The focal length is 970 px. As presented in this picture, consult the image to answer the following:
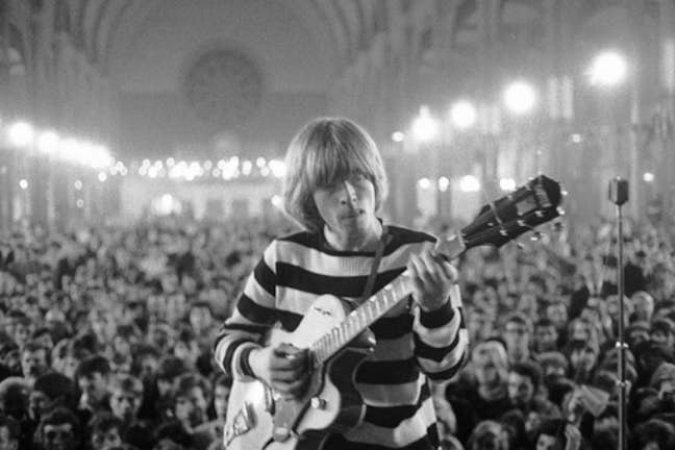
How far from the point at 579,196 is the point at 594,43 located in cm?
783

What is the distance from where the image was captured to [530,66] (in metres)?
30.8

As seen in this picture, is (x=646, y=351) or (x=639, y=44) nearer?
(x=646, y=351)

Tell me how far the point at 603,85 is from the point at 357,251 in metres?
18.7

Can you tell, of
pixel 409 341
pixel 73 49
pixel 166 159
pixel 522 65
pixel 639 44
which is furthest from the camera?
pixel 166 159

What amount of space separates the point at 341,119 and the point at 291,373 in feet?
3.09

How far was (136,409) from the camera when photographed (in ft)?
28.0

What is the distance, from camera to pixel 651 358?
24.4ft

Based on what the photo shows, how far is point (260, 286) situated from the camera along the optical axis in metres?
3.57

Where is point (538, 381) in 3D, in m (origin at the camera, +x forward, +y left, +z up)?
(8.45, -1.74, -1.36)

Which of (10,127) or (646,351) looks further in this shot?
(10,127)

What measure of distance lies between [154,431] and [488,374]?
293 cm

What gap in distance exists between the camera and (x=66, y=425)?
25.0ft

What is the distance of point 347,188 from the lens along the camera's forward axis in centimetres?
334

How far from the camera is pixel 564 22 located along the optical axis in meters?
23.5

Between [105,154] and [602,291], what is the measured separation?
190 ft

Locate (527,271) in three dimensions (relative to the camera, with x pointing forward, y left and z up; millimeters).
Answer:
(15859, -3100, -756)

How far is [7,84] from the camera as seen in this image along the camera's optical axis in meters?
32.9

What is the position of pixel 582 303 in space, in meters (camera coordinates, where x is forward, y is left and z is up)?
(11.47, -2.89, -0.93)

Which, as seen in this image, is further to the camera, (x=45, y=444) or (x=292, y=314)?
(x=45, y=444)

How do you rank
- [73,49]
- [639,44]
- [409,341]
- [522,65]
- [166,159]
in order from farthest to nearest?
[166,159] → [73,49] → [522,65] → [639,44] → [409,341]

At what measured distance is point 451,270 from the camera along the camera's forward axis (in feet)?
9.66

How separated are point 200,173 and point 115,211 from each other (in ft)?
21.6
